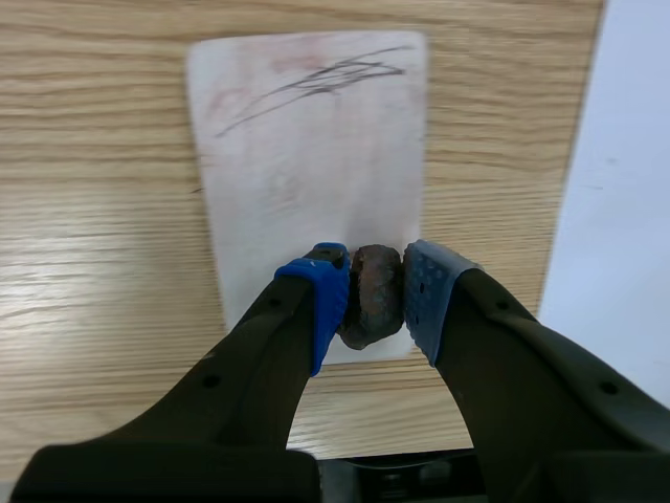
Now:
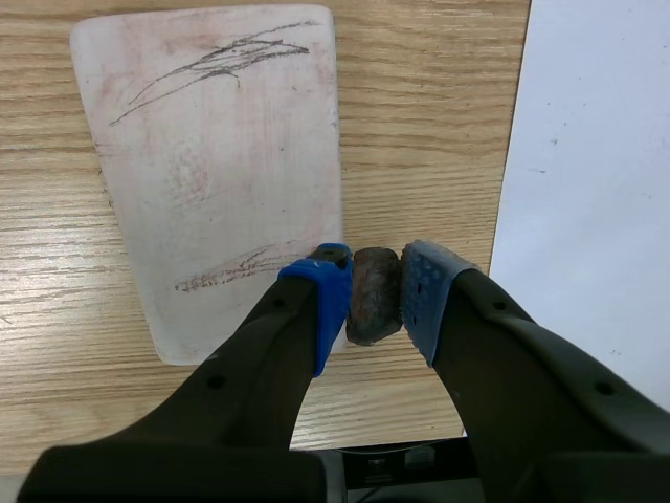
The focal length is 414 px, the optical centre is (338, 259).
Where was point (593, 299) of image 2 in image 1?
[640, 310]
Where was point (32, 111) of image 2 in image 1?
[134, 124]
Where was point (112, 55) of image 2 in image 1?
[226, 73]
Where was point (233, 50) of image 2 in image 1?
[336, 71]
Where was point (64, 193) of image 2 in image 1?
[152, 200]
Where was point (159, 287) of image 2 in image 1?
[241, 291]
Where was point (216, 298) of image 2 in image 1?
hidden
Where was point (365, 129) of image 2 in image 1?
[439, 146]
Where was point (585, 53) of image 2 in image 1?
[645, 79]
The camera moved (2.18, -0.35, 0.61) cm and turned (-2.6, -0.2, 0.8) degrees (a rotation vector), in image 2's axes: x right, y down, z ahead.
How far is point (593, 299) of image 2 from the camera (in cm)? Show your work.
In image 1: (640, 310)
Lens distortion: small
With the camera's turn undone = (640, 310) rotated by (2.6, 0.2, -0.8) degrees = (641, 287)
Disparity in x = 641 − 593 = 48 px
Pixels from centre = 641 − 338 = 303 px
Depth = (focal length × move right − pixels from centre × move ahead) ÷ disparity = (414 × 2.18 − 303 × 0.61) ÷ 48 = (902.52 − 184.83) ÷ 48 = 717.69 ÷ 48 = 15.0 cm
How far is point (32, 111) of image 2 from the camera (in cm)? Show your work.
In image 1: (134, 124)
Lens distortion: small
With the camera's turn undone = (134, 124) rotated by (2.6, 0.2, -0.8) degrees = (131, 106)
Disparity in x = 131 − 32 = 99 px
Pixels from centre = 131 − 338 = -207 px
Depth = (focal length × move right − pixels from centre × move ahead) ÷ disparity = (414 × 2.18 − (-207) × 0.61) ÷ 99 = (902.52 − (-126.27)) ÷ 99 = 1028.79 ÷ 99 = 10.4 cm
